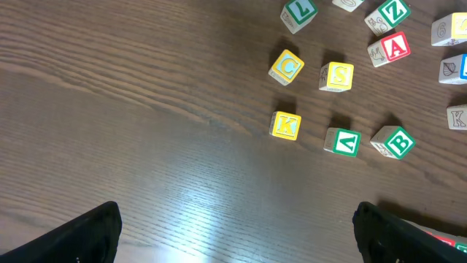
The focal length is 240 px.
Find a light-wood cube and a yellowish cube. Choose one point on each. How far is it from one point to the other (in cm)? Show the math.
Light-wood cube: pixel (392, 142), depth ≈ 28.7 cm
Yellowish cube: pixel (284, 127), depth ≈ 28.6 cm
Difference across the image ≈ 13.4 cm
Depth difference = 28.7 − 28.6 = 0.1 cm
Distance = √(difference across the image² + depth difference²) = √(13.4² + 0.1²) = 13.4 cm
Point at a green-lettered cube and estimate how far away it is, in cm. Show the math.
Pixel: (343, 139)
Edge pixels: (326, 138), (358, 145)
Span in pixels = √((358 − 326)² + (145 − 138)²) = 33 px
True span ≈ 3.9 cm
Distance from the camera = focal length × true span / span in pixels = 240 × 3.9 / 33 = 28.4 cm
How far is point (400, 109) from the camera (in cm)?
31.5
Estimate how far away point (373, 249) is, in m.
0.079
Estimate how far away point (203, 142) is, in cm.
31.7
